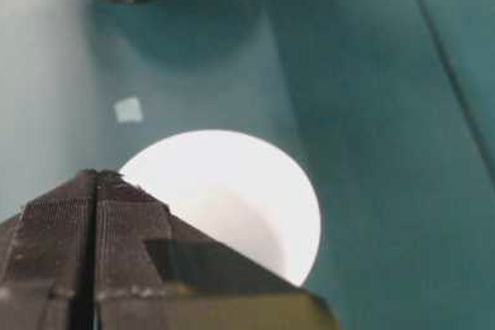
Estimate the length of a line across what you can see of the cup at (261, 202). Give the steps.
Actual size ≈ 7.2 cm
Endpoints: (156, 141), (320, 236)
Size in the image = √((320 − 156)² + (236 − 141)²) = 190 px
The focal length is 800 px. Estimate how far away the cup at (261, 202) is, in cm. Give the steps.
Distance from the camera = focal length × actual size / size in the image = 800 × 7.2 / 190 = 30.3 cm
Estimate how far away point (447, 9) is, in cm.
39.3
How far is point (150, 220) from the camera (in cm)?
9.5
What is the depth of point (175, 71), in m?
0.40
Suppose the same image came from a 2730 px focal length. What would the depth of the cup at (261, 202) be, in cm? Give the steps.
Distance from the camera = focal length × actual size / size in the image = 2730 × 7.2 / 190 = 103.5 cm
